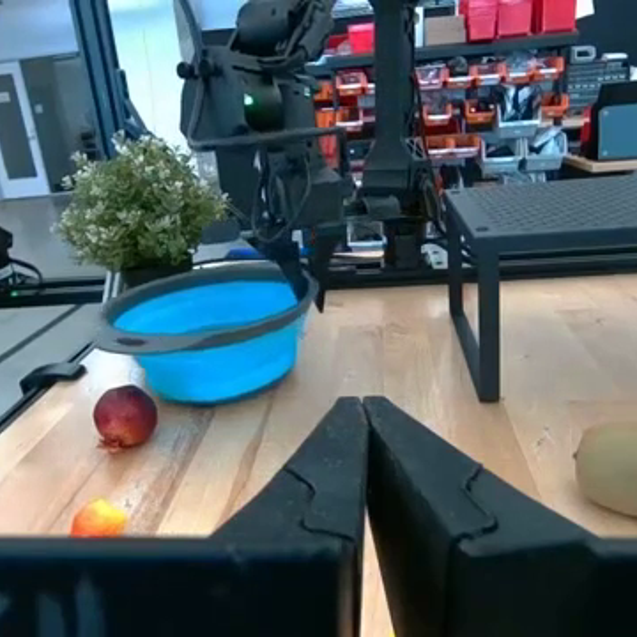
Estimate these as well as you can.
Is a 0.2 meters forward movement of the gripper going to undershoot the blue bowl at x=207, y=338 with the fingertips? (Y/N)
=> Y
For lining up with the blue bowl at x=207, y=338, which lateral direction is correct for the gripper?
=> left
